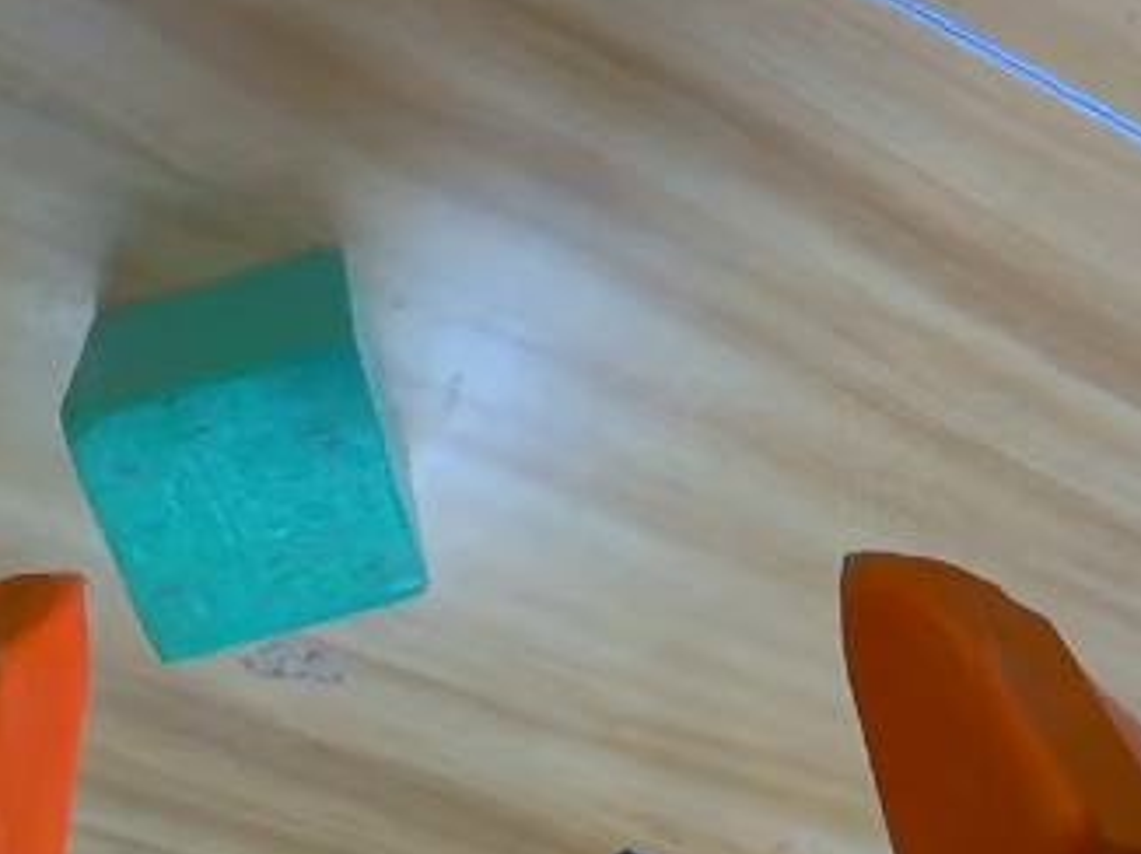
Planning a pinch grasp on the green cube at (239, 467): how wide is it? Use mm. Best guess: 40 millimetres.
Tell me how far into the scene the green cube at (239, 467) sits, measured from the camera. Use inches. The depth is 7.1 inches.
